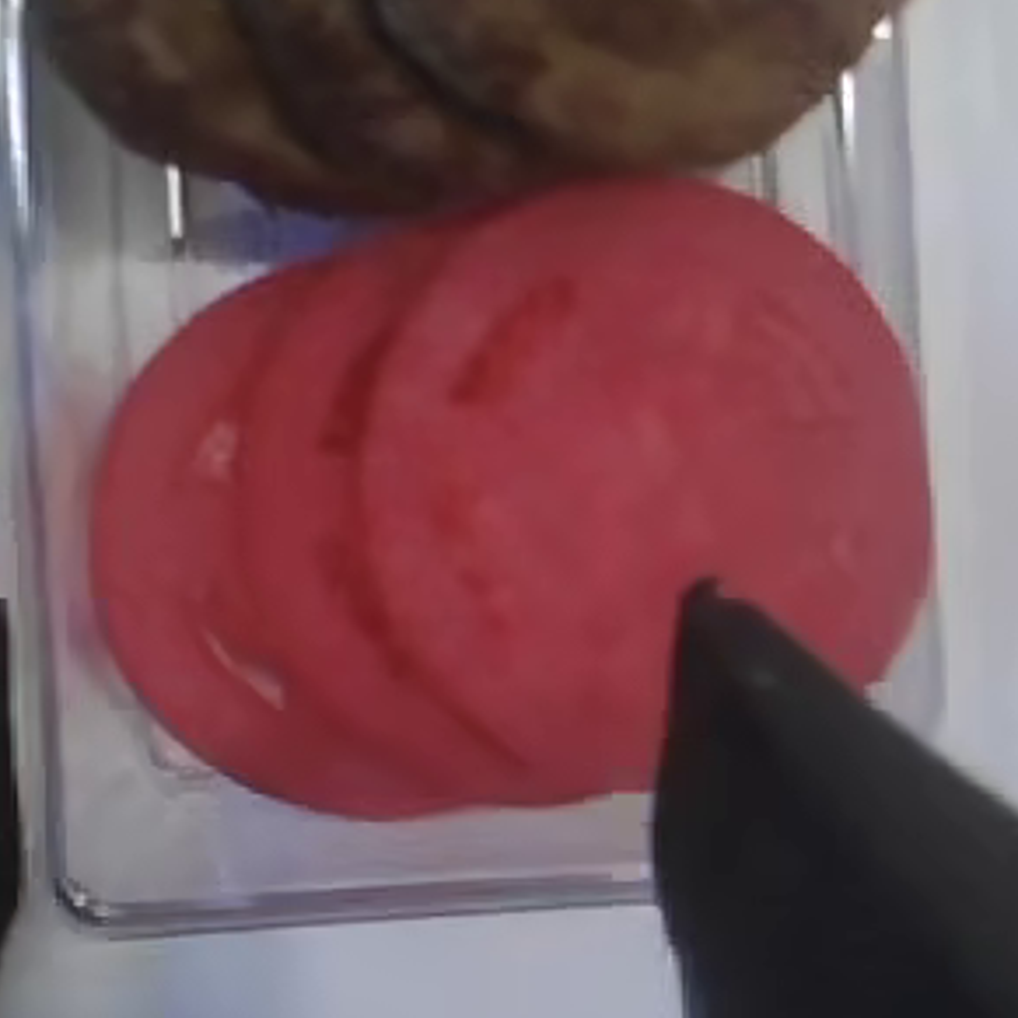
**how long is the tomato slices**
4.6 in.

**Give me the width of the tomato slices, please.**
Close to 3.2 in.

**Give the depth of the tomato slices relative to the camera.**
Estimated at 9.1 in.

